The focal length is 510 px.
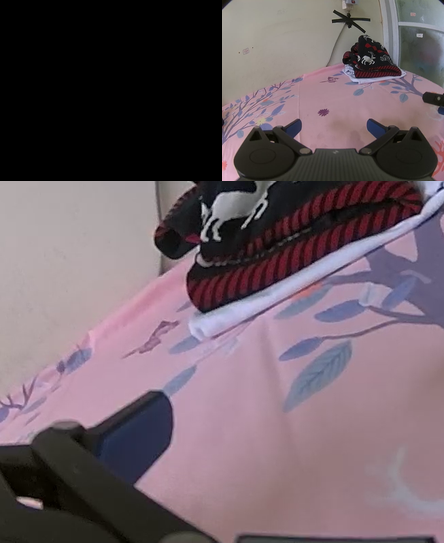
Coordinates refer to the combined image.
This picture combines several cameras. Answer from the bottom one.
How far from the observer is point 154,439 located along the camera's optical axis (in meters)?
0.118

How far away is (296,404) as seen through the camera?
22.6 centimetres

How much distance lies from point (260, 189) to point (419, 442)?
266 millimetres

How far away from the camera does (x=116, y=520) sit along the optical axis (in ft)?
0.232

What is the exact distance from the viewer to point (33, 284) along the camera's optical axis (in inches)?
22.10

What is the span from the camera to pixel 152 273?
1.858 ft

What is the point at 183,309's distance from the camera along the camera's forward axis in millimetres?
501

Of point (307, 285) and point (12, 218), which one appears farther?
point (12, 218)

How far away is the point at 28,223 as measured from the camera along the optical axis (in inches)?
20.98

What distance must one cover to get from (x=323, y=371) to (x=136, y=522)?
0.174m

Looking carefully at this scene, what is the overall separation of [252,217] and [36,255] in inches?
12.07

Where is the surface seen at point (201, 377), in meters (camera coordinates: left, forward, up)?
(0.013, 0.316, -0.010)

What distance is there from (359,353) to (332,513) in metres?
0.089

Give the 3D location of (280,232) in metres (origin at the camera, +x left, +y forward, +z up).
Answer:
(-0.041, 0.347, 0.092)

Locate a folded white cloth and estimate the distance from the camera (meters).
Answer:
(285,290), 0.334 meters

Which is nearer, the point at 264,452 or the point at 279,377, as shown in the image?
the point at 264,452

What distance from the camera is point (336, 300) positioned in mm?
284
